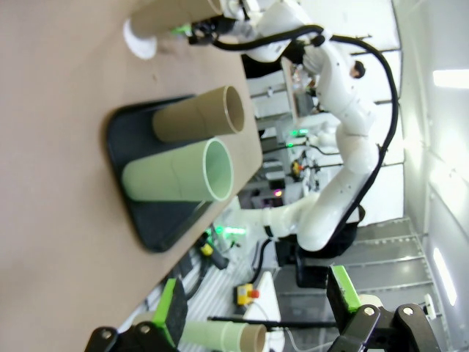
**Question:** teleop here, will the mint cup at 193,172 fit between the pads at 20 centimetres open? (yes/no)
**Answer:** yes

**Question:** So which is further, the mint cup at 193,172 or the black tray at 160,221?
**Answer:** the black tray

